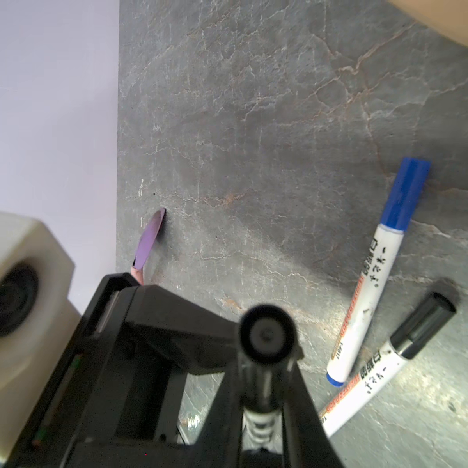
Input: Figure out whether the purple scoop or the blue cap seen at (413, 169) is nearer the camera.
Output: the blue cap
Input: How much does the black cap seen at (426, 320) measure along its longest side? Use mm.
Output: 36mm
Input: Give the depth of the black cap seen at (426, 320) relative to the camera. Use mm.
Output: 126mm
